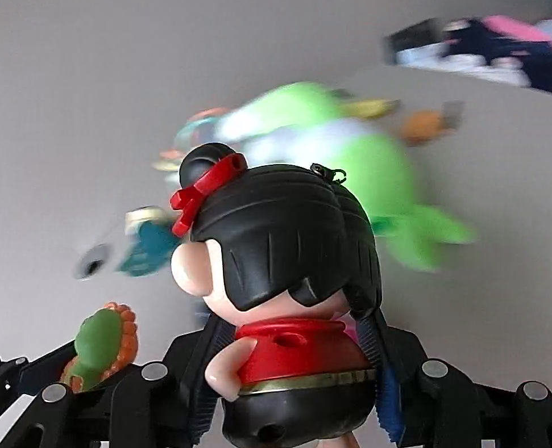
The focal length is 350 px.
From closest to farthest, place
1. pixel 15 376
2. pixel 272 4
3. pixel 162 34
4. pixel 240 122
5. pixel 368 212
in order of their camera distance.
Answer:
pixel 15 376
pixel 368 212
pixel 240 122
pixel 162 34
pixel 272 4

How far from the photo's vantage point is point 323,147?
0.27m

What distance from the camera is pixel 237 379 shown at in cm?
8.1

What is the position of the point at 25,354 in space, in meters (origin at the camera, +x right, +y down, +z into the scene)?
(-0.324, 0.168, 0.341)

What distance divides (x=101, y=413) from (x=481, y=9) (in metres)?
1.12

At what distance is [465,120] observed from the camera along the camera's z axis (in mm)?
368

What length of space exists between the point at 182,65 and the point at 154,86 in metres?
0.05

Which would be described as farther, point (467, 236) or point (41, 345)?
point (41, 345)

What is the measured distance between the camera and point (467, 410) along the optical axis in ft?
0.20

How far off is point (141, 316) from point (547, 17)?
181.4 centimetres

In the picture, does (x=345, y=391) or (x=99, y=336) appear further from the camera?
(x=99, y=336)

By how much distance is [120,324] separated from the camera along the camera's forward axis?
0.17 meters

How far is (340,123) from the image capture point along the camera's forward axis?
0.920 ft

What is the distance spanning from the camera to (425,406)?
0.224 ft

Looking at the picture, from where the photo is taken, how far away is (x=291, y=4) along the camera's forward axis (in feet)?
1.58

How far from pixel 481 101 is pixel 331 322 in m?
0.44

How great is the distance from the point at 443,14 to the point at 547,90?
0.35 metres

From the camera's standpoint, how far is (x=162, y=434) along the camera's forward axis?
67mm

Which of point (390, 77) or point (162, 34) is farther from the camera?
point (390, 77)

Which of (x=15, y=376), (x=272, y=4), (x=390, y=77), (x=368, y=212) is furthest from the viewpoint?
(x=390, y=77)

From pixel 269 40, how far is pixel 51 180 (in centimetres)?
38.3

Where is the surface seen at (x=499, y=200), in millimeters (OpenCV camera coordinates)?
(199, -21, 266)

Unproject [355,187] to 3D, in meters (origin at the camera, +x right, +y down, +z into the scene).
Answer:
(0.058, -0.027, 0.252)
